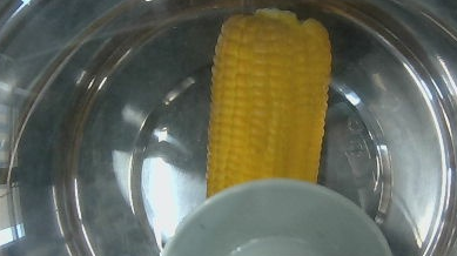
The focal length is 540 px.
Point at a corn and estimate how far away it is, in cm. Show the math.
Location: (269, 101)
Opposite edges: (211, 100), (327, 107)
Size in the image = √((327 - 211)² + (107 - 100)²) = 116 px
Real size ≈ 5.0 cm
Distance = focal length · real size / size in the image = 540 · 5.0 / 116 = 23.3 cm
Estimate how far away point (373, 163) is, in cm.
28.2
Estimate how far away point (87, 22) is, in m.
0.192
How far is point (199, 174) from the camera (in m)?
0.288
